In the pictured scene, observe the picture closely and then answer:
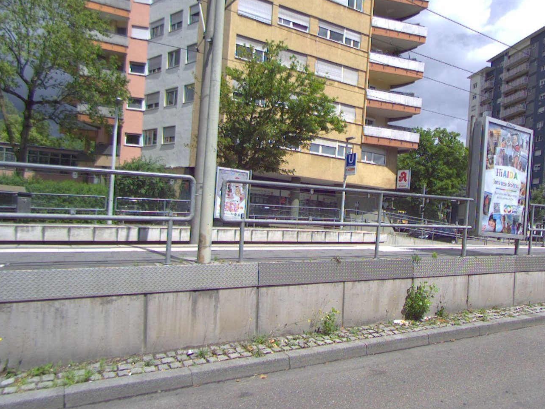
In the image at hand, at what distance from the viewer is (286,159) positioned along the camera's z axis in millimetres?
30101

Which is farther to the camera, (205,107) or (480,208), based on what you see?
(480,208)

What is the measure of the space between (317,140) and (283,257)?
88.4 feet

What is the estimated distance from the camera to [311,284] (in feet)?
16.5

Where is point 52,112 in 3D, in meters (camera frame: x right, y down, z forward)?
(-14.04, -5.67, 28.30)

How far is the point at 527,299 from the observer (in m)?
6.94

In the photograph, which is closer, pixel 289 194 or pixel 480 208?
pixel 480 208

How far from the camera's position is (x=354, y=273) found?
538 cm

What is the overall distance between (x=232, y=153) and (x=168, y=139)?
6.51 m

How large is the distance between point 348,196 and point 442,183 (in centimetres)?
1079

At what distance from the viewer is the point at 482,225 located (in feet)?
21.6

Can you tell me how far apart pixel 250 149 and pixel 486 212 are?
2320 cm

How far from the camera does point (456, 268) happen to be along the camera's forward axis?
20.5ft

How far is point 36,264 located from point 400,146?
3371 centimetres

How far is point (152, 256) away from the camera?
486cm

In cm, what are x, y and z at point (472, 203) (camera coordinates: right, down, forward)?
(322, -3, 652)

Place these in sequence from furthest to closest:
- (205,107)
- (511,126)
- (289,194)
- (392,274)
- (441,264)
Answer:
(289,194) > (511,126) > (441,264) > (392,274) > (205,107)

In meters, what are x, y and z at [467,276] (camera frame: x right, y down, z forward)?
(3.07, 1.08, 6.32)

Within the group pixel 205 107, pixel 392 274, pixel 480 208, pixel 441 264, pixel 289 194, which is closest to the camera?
pixel 205 107

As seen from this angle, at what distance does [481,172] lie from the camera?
21.7ft

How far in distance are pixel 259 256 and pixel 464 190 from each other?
3627 mm

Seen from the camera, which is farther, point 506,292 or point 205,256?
point 506,292

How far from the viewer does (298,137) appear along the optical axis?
25.7 m
